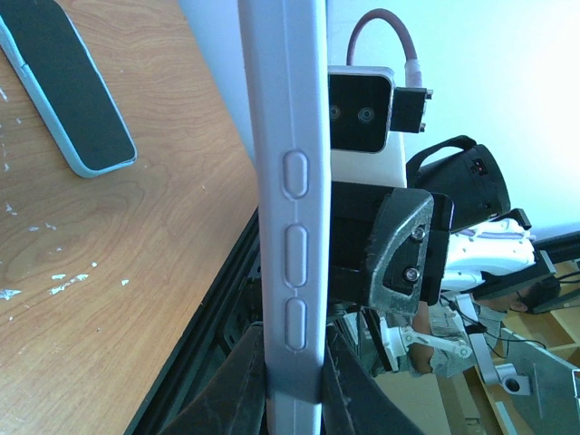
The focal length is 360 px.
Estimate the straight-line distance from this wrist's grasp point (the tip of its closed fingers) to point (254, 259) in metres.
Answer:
0.444

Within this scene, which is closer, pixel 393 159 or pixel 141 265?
pixel 393 159

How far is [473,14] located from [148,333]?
655 mm

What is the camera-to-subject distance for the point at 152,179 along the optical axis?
37.3cm

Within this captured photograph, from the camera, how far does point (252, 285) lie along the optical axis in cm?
47.0

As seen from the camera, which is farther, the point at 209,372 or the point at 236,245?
the point at 236,245

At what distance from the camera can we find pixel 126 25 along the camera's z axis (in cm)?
41.8

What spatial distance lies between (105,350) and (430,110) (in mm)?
617

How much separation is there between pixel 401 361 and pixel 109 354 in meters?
1.416

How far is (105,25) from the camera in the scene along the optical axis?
0.379 metres

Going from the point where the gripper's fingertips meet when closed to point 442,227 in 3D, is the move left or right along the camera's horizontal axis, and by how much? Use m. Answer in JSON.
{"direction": "right", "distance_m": 0.087}

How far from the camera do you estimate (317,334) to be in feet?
0.239

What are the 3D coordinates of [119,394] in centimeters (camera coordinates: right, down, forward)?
(-12.1, 12.7, 25.4)

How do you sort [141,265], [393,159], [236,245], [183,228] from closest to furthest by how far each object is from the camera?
[393,159] < [141,265] < [183,228] < [236,245]

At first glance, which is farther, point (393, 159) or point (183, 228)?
point (183, 228)

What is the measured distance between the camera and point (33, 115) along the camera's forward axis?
26.0 cm

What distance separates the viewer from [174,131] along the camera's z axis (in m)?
0.447

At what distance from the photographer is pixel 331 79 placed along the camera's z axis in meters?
0.185

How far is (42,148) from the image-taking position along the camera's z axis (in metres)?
0.258

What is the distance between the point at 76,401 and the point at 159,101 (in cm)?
33.5

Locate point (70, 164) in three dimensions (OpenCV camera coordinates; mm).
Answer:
(-169, -42, 274)

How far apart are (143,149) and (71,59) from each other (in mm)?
103

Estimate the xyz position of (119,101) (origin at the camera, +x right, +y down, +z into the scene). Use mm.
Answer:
(-172, -120, 360)

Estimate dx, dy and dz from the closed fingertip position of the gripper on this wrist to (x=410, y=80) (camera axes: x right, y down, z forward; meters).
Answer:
(0.065, -0.109, 0.094)

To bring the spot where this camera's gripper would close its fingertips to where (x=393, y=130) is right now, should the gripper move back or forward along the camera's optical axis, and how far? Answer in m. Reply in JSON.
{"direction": "forward", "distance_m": 0.096}

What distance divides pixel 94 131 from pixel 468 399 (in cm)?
397.7

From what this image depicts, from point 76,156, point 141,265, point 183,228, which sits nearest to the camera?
point 76,156
